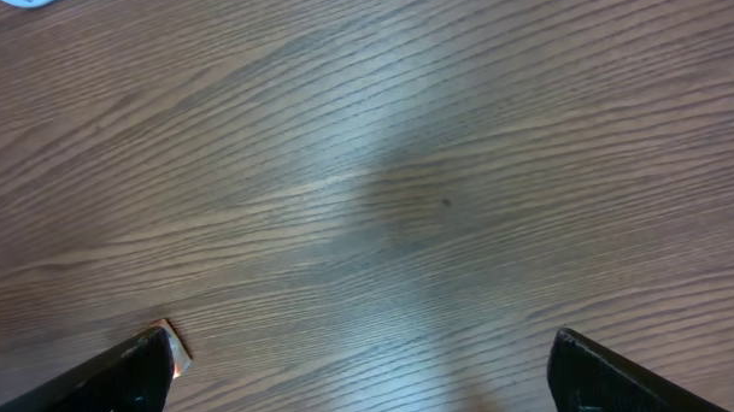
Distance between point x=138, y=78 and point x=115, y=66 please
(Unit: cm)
approx. 2.3 cm
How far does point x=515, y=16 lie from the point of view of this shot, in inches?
approx. 12.2 in
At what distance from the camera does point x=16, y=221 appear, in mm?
approx. 366 mm
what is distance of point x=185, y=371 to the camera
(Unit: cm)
approx. 38.2 cm
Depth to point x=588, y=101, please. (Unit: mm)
approx. 317 mm
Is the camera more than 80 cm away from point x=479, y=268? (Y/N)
N
